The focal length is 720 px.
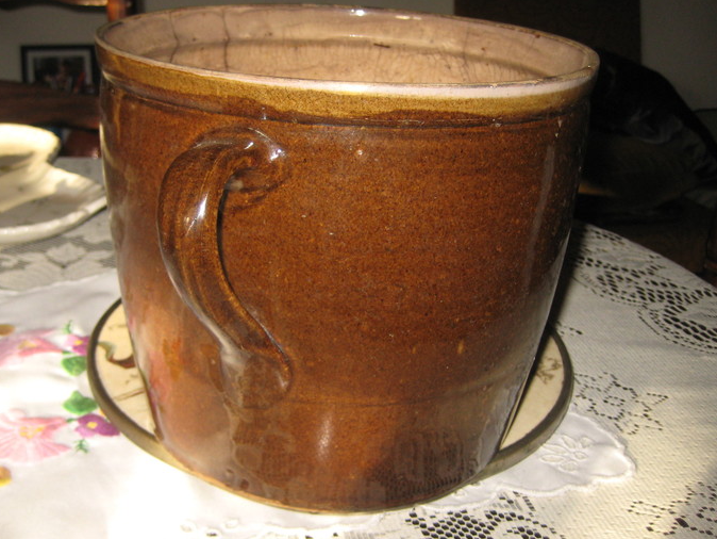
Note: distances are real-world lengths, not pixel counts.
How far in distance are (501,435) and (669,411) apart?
0.45ft

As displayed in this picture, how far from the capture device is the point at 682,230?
2323mm

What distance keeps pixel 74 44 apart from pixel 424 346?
233 cm

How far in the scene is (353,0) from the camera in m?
2.58

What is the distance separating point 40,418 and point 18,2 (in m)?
2.19

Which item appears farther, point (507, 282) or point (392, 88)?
point (507, 282)

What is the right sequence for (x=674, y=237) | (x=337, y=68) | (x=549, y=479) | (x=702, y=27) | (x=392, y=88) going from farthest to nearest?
(x=702, y=27) → (x=674, y=237) → (x=337, y=68) → (x=549, y=479) → (x=392, y=88)

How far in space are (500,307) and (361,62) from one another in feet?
0.80

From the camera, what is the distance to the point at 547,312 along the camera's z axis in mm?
388

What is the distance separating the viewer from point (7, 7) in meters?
2.22

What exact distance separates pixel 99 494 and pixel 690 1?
3591 millimetres

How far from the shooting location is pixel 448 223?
0.99ft

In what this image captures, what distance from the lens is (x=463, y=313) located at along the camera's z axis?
0.32 m

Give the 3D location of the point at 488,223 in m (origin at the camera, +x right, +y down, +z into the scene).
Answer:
(0.06, -0.02, 0.31)

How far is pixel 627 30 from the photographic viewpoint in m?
3.07

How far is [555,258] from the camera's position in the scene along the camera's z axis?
0.36 meters

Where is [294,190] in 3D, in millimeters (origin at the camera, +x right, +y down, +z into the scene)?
(-26, -32, 292)

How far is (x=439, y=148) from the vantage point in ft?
0.95

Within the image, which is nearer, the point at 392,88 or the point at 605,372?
the point at 392,88

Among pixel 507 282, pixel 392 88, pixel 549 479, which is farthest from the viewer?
pixel 549 479

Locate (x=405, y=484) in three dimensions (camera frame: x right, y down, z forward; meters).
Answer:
(0.02, 0.11, 0.38)

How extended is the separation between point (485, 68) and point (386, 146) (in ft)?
0.70

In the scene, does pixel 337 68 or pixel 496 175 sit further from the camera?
pixel 337 68
